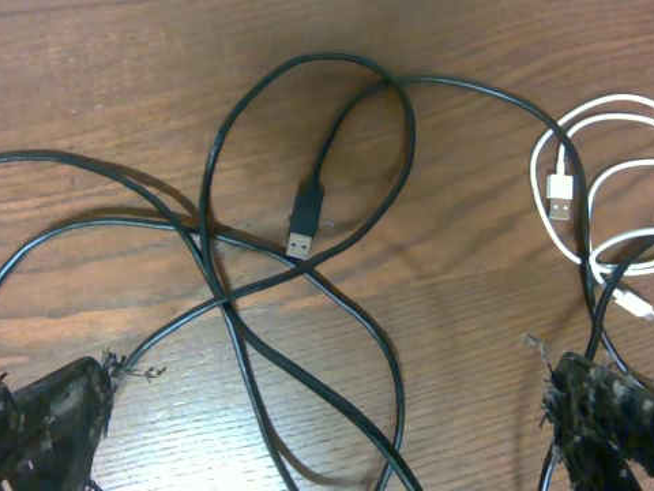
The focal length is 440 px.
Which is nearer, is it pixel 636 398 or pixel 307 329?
pixel 636 398

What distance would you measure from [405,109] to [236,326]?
0.519 feet

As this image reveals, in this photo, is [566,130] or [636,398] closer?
[636,398]

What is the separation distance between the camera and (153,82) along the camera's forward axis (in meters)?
0.252

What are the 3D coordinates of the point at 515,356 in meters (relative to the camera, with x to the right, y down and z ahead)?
(0.108, 0.063, 0.254)

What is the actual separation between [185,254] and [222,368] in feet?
0.219

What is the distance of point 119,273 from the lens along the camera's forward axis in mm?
244

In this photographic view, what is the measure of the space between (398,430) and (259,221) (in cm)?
14.0

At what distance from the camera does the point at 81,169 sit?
246mm

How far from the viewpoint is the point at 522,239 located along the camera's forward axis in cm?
25.9

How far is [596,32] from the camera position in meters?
0.272

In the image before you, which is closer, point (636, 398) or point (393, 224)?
point (636, 398)

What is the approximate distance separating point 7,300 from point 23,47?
0.145 meters

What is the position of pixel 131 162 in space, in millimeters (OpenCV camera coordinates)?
(-111, -47, 248)

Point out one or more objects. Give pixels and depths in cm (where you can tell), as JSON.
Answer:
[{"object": "white cable", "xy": [635, 100]}, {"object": "USB plug", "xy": [305, 216], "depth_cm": 24.9}]

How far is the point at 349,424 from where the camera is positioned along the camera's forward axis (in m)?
0.245

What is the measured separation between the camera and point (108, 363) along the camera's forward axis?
239 mm

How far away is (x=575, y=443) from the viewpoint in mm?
90
